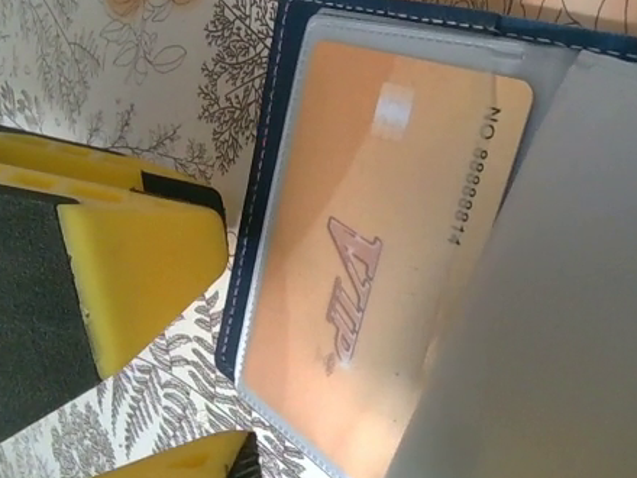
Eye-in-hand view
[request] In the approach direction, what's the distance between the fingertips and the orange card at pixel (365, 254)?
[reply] 1.3 inches
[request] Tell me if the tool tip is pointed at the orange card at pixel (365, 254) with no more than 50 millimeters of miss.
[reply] Yes
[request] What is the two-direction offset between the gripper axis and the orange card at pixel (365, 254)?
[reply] 0.1 inches to the right and 0.8 inches up
